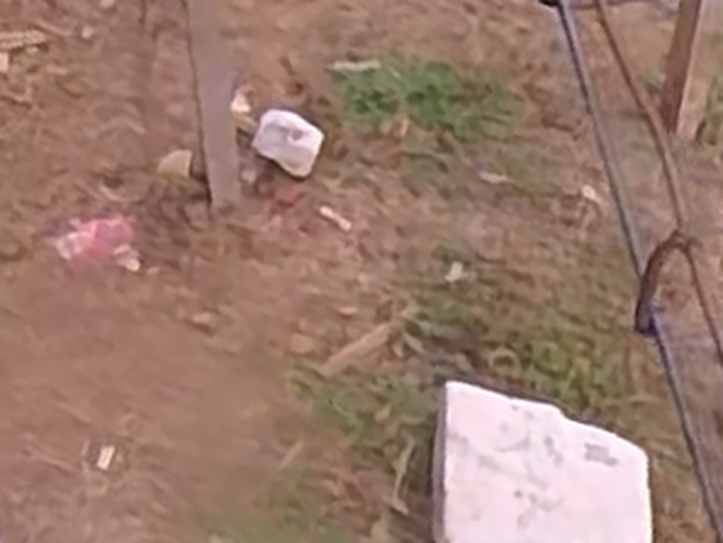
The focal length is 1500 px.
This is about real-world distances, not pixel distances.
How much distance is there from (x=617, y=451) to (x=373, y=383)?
284mm

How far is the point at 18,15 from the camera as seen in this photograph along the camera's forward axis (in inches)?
74.97

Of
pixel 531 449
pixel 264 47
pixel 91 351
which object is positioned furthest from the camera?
pixel 264 47

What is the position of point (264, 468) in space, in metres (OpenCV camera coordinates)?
(-0.101, 0.204, 1.555)

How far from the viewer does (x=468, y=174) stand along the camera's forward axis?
5.795 ft

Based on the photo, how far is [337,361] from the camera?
164.0 cm

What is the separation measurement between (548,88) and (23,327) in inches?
27.22

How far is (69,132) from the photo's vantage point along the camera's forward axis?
5.850ft

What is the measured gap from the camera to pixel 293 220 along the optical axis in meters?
1.731

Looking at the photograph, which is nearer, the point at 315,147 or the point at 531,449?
the point at 531,449

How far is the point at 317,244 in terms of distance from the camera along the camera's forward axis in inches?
67.67

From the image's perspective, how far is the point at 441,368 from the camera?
5.410 feet

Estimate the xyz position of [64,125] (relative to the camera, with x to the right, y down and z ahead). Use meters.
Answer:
(-0.354, -0.174, 1.790)

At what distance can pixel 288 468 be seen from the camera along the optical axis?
1559 mm

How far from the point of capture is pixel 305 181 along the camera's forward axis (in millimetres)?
1749

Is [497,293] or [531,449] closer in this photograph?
[531,449]

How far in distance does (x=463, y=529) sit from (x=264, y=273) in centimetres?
41.3

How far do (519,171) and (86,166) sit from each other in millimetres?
507

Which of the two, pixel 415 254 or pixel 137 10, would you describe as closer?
pixel 415 254

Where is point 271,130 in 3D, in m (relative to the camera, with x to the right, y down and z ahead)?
(-0.105, -0.165, 1.755)

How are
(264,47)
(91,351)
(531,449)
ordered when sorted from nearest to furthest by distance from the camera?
(531,449) → (91,351) → (264,47)

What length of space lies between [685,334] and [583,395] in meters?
0.153

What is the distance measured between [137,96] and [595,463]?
0.734m
